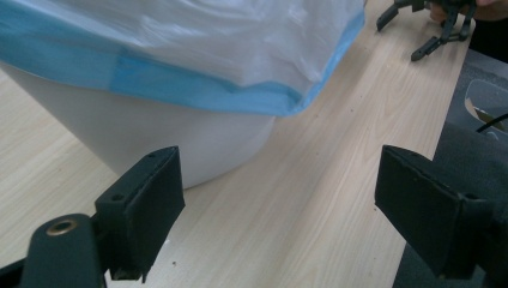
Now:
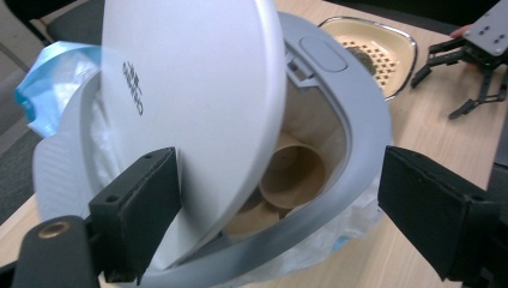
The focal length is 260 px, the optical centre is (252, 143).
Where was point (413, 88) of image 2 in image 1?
[379, 31]
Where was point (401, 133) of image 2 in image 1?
[365, 68]
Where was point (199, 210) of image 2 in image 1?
out of view
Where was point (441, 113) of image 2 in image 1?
[404, 55]
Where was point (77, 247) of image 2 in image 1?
on the gripper
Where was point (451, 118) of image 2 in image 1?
[413, 59]
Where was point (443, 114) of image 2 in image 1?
[406, 56]
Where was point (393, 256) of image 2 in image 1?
[348, 181]
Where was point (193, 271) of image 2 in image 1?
out of view
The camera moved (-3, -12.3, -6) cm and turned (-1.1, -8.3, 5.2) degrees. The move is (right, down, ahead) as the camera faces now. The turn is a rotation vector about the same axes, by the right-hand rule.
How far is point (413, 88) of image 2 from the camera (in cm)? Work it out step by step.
In image 1: (379, 31)
Lens distortion: small
With the camera's turn undone = (379, 31) rotated by (1.1, 8.3, -5.2) degrees = (419, 1)
Parallax in y = 1 - 88 = -87 px
Pixels from centre = 1 - 143 = -142 px
Depth = (focal length * move down - pixels from centre * move ahead) / parallax = (260 * (-12.3) - (-142) * (-6)) / (-87) = (-3198 - 852) / (-87) = -4050 / (-87) = 46.6 cm
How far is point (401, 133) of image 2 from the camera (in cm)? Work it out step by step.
In image 1: (365, 68)
Lens distortion: small
With the camera's turn undone = (365, 68) rotated by (1.1, 8.3, -5.2) degrees = (406, 44)
Parallax in y = 44 - 133 = -89 px
Pixels from centre = 44 - 143 = -99 px
Depth = (focal length * move down - pixels from centre * move ahead) / parallax = (260 * (-12.3) - (-99) * (-6)) / (-89) = (-3198 - 594) / (-89) = -3792 / (-89) = 42.6 cm
